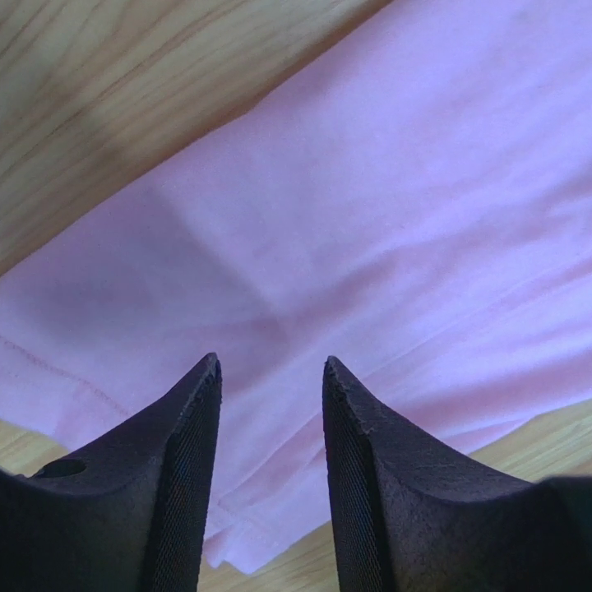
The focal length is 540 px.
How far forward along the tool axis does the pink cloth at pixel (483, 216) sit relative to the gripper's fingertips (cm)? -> 5.0 cm
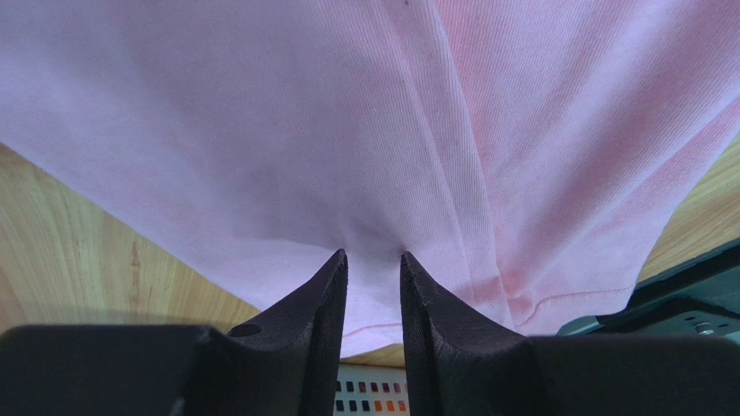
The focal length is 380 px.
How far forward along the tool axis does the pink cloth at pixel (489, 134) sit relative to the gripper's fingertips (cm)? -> 1.3 cm
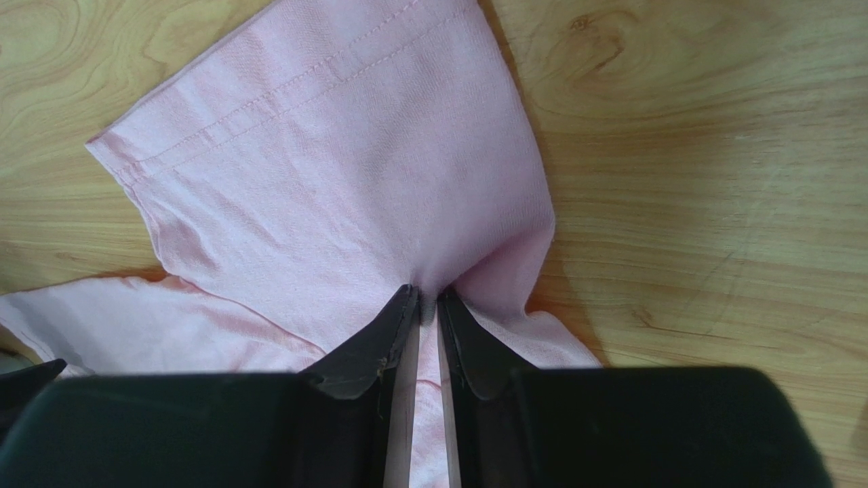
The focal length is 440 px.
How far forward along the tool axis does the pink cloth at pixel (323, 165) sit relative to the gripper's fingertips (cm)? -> 2.1 cm
